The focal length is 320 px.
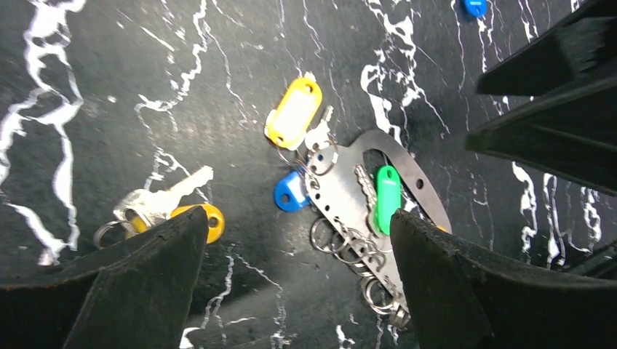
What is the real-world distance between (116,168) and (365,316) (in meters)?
0.182

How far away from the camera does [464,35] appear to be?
0.265 meters

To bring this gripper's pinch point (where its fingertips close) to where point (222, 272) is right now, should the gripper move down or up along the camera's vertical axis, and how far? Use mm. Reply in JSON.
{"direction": "down", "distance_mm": 37}

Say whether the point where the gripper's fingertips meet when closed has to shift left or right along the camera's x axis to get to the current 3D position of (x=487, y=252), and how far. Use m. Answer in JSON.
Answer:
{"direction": "right", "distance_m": 0.057}

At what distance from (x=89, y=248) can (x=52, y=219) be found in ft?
0.071

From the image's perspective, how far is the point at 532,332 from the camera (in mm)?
58

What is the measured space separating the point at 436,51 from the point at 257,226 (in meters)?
0.198

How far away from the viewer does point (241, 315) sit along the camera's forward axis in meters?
0.184

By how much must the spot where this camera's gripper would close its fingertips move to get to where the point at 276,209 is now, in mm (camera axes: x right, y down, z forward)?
(-14, 2, 45)

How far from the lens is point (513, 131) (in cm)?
16.8

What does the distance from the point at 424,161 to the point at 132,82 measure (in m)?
0.204

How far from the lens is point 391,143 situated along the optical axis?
22.7 cm

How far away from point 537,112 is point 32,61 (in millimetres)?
248

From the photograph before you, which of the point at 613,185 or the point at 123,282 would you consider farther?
the point at 613,185

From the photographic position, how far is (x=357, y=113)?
0.220m

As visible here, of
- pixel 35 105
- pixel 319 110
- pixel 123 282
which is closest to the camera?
pixel 123 282

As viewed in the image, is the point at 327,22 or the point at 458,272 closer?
the point at 458,272

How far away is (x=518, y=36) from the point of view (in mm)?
294

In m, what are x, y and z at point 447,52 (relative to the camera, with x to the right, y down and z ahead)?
(0.119, -0.103, 0.256)

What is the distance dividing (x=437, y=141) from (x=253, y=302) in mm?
182

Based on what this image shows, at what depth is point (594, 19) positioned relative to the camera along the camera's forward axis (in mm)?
185

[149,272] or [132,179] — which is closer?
[149,272]

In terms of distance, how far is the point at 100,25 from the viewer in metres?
0.159

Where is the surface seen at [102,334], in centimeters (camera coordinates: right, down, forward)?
(-4.5, 3.5, 7.0)

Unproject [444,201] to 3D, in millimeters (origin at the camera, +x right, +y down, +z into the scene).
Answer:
(114, 19, 251)

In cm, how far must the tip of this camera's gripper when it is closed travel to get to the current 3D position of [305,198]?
5.1

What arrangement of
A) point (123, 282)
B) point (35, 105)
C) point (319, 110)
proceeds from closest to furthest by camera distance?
point (123, 282) → point (35, 105) → point (319, 110)
